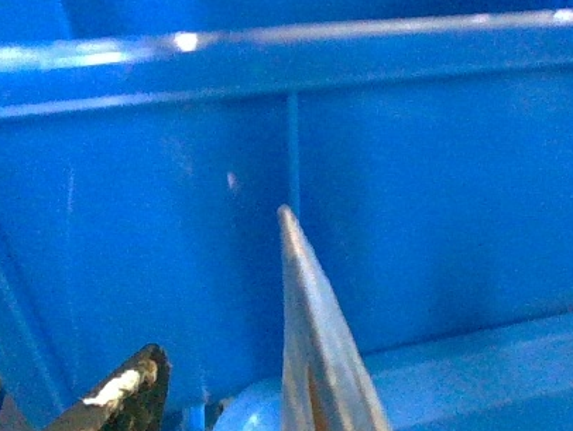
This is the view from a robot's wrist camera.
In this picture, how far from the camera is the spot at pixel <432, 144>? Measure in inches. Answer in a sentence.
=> Measured from the camera, the spot at pixel <432, 144> is 8.0 in away.
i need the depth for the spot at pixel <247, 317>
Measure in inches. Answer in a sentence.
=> Along the camera's viewing axis, the spot at pixel <247, 317> is 9.3 in out.
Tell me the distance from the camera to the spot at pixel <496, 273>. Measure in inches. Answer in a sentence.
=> The spot at pixel <496, 273> appears at a camera distance of 10.1 in.
